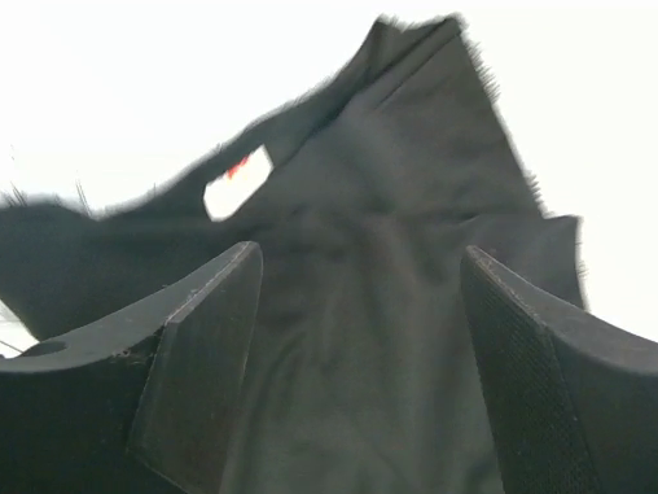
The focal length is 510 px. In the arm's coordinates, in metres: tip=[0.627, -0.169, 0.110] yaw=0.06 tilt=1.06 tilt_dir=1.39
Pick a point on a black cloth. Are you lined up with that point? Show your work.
Black cloth: pixel (395, 171)
Where the gripper would land if lowered straight down: (288, 258)
Error right in the picture: about 0.051 m
Error up in the picture: about 0.042 m
Picture right, in the arm's axes = (cos(yaw), sin(yaw)) = (cos(0.06), sin(0.06)) = (0.998, 0.060)
Picture up, in the arm's axes = (-sin(yaw), cos(yaw)) = (-0.060, 0.998)
Move = error right * picture right + error up * picture up = 0.051 * (0.998, 0.060) + 0.042 * (-0.060, 0.998) = (0.048, 0.045) m
Goal = tip + move = (0.627, -0.169) + (0.048, 0.045) = (0.675, -0.124) m
Length of the move = sqrt(0.048^2 + 0.045^2) = 0.066 m
Lined up (within 0.02 m)? 0.066 >= 0.02, so no
